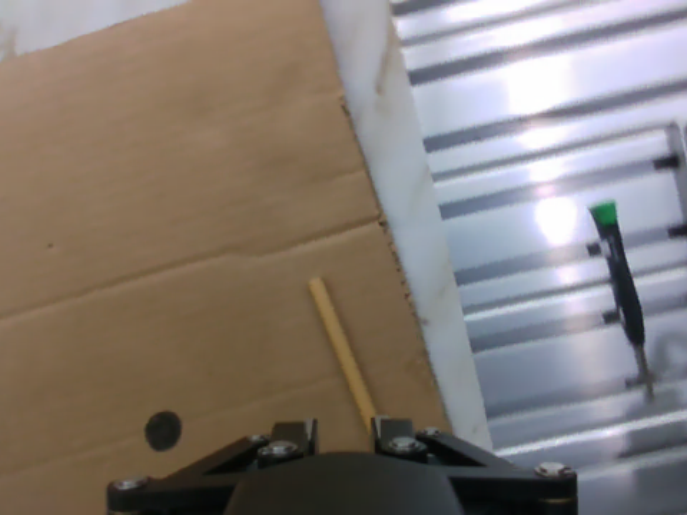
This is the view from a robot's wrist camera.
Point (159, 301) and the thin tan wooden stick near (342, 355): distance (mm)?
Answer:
110 millimetres.
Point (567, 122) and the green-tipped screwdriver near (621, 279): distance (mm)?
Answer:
96 millimetres.
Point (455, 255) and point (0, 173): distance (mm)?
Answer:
265 millimetres.
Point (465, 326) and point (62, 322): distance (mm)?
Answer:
233 millimetres.
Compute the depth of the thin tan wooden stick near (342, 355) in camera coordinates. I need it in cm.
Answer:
36.8 centimetres.
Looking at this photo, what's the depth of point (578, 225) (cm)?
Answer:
37.5 centimetres.
